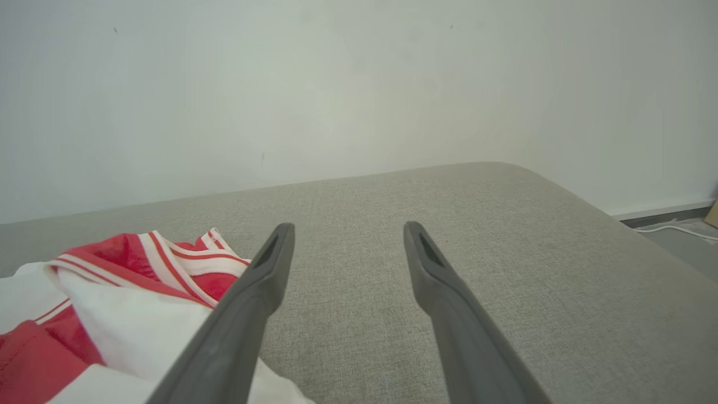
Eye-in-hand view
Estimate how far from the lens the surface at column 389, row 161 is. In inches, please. 22.6 inches
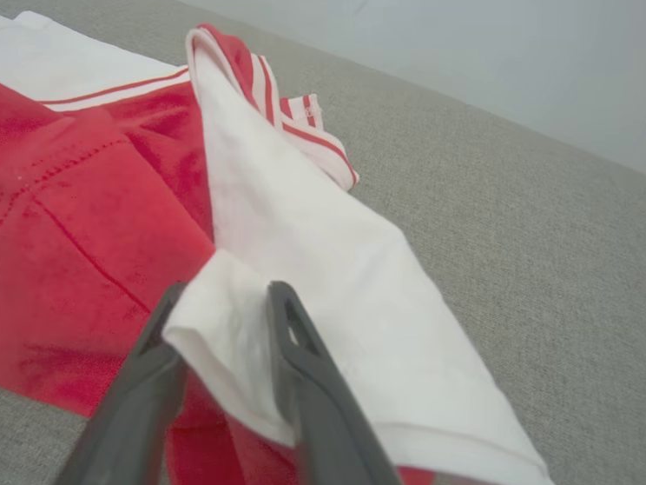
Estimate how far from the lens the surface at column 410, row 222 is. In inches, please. 9.4 inches
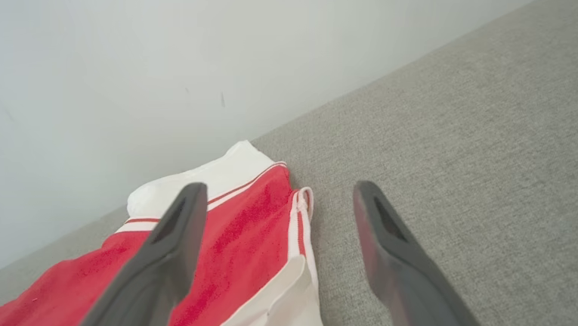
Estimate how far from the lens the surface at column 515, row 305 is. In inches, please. 5.3 inches
